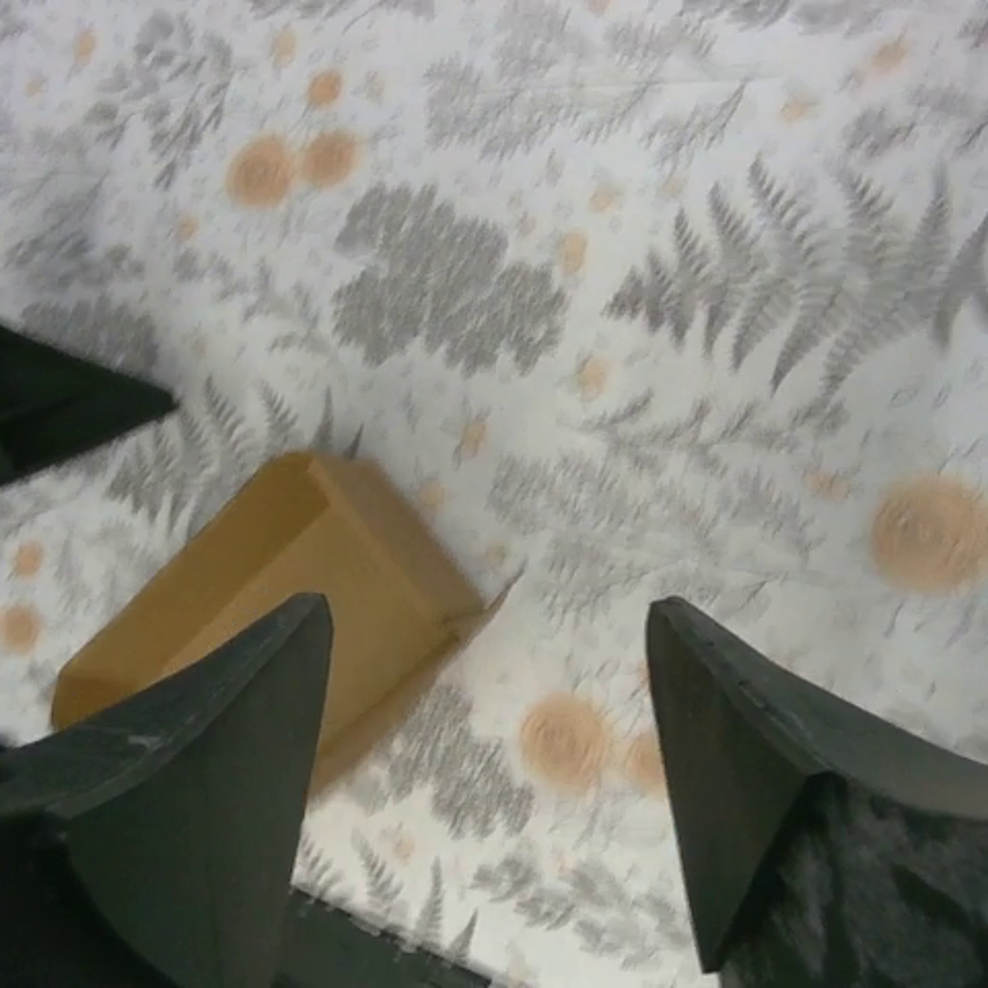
**Question:** Horizontal direction for moving the cloth @ (814, 307) to the box @ (318, 530)? (left/right)
A) right B) left
**Answer:** B

**Question:** For the cloth @ (814, 307) to reach the box @ (318, 530), which vertical direction in the image does it need to move?
A) down B) up
**Answer:** A

**Question:** Is 10 cm of forward travel too little to carry the fingertips to the point where they line up with the cloth @ (814, 307)?
A) No B) Yes
**Answer:** B

